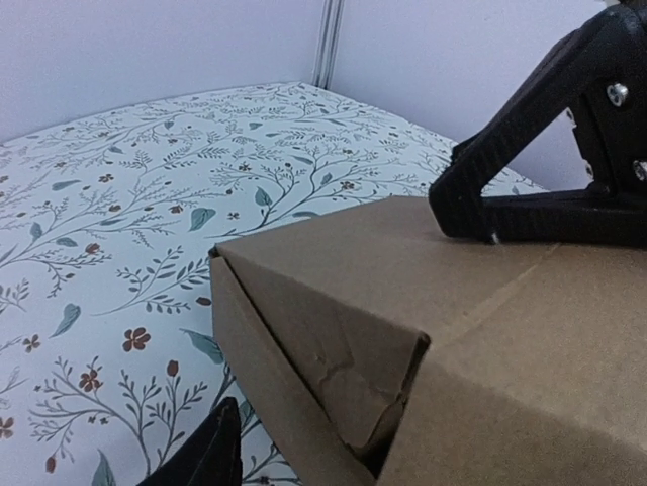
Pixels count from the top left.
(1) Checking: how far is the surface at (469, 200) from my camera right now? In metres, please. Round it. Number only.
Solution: 0.09
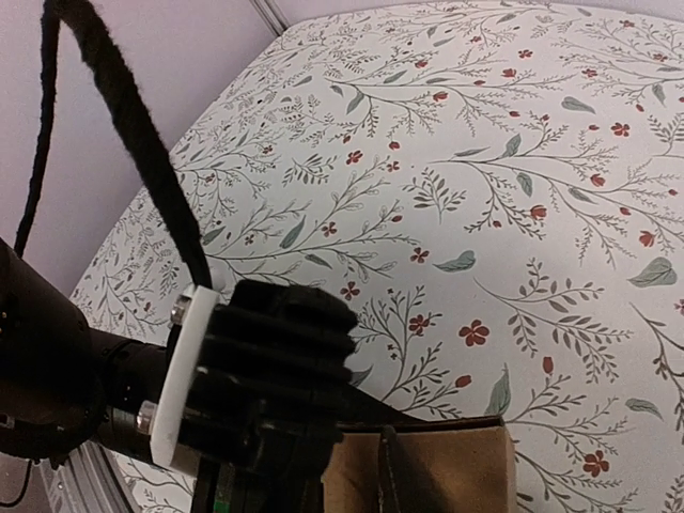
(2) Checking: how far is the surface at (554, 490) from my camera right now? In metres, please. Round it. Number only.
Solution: 0.14
